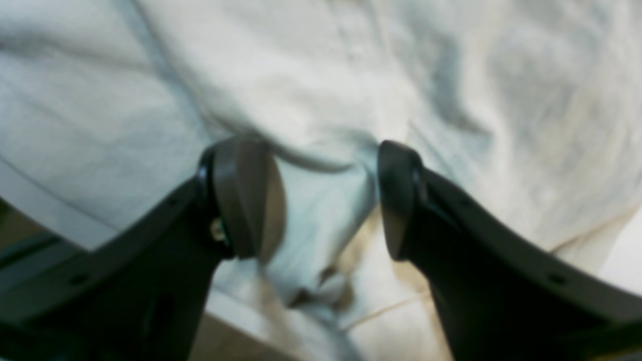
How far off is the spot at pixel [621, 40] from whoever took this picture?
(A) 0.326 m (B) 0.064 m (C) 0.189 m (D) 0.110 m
(D) 0.110 m

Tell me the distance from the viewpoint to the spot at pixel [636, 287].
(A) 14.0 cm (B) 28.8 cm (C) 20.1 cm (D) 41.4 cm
(A) 14.0 cm

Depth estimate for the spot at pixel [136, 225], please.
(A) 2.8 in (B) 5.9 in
(A) 2.8 in

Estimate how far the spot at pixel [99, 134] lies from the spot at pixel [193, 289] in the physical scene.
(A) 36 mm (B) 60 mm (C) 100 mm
(C) 100 mm

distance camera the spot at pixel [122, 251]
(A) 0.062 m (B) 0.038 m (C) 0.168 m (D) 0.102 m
(A) 0.062 m

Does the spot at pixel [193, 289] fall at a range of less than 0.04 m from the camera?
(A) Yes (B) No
(B) No

